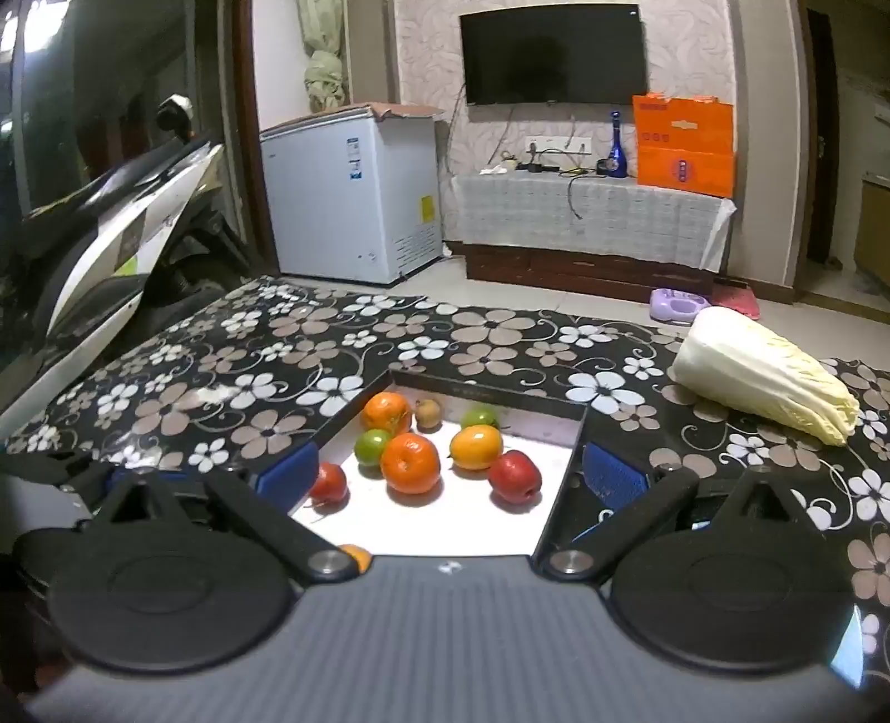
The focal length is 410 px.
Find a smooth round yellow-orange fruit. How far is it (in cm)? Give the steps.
Position in the image: (477, 445)
Edge pixels: (449, 447), (502, 447)
Apparent span = 502 − 449 = 53 px
Real span ≈ 3.7 cm
Depth = focal length × real span / apparent span = 410 × 3.7 / 53 = 28.6 cm
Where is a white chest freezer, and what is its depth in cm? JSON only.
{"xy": [350, 177], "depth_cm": 177.2}
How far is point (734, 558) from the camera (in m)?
0.05
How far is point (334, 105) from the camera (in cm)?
214.9
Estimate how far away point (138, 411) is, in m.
0.38
